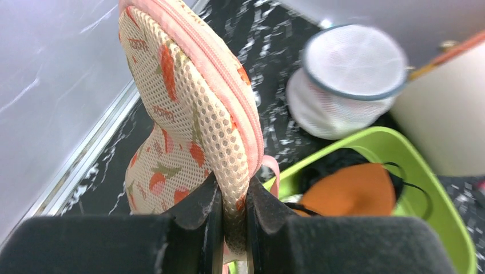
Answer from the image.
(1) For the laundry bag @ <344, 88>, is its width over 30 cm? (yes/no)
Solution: no
